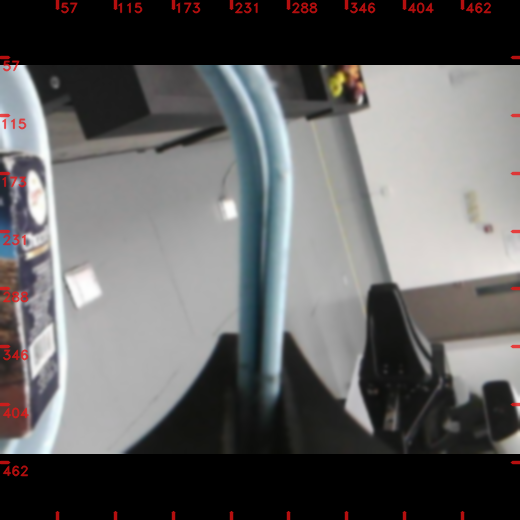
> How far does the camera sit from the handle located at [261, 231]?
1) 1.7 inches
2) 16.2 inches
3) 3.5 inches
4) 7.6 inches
3
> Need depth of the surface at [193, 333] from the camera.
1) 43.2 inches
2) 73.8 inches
2
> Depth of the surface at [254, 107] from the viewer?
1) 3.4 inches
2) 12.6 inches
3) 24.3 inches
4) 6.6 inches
1
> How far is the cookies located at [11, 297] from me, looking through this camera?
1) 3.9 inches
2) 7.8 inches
2
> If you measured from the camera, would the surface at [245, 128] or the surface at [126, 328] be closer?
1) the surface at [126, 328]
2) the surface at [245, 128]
2
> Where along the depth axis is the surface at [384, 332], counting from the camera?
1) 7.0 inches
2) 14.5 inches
2
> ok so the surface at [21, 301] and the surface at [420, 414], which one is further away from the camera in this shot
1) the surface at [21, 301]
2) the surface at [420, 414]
2
